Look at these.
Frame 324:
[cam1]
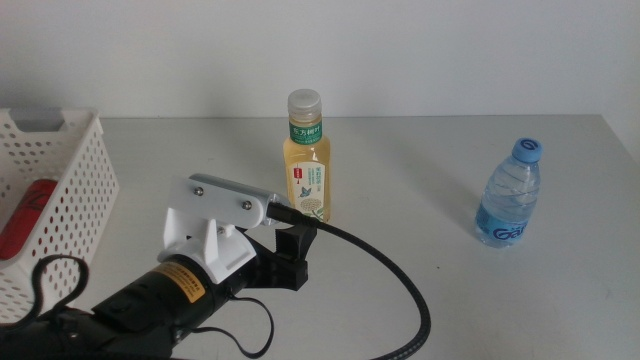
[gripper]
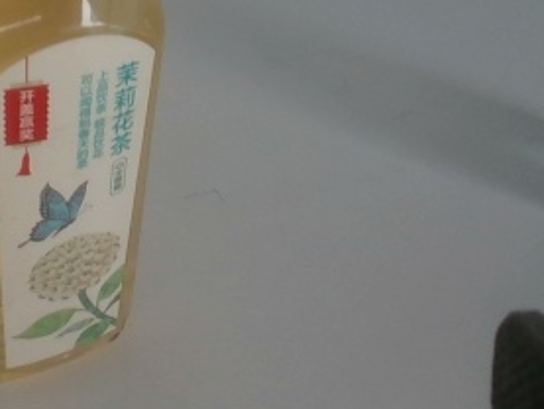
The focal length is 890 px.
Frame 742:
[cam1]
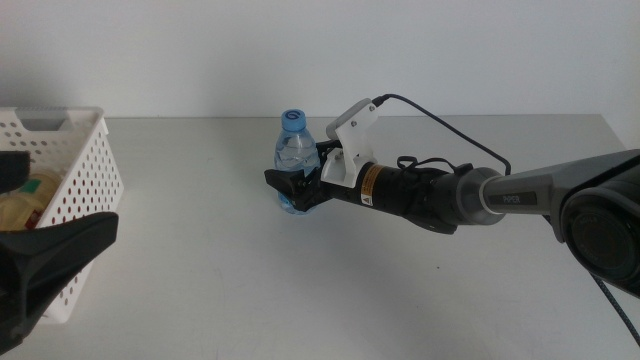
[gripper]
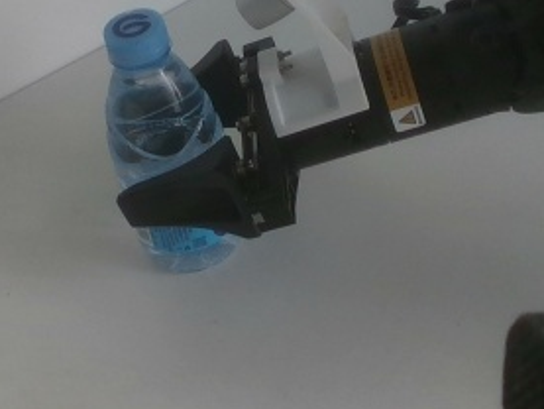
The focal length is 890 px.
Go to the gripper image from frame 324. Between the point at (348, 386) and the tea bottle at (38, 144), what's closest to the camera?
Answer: tea bottle at (38, 144)
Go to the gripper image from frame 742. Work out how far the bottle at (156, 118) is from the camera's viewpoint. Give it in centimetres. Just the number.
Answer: 43.9
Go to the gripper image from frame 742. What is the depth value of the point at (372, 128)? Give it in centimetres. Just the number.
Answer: 44.2
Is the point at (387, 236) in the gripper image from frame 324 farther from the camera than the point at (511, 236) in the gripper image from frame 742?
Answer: no
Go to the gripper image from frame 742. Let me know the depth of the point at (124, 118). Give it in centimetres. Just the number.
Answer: 43.9
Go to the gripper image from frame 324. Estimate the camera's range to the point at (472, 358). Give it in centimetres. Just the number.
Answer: 32.5
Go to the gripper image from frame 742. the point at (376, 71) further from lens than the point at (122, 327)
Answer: no
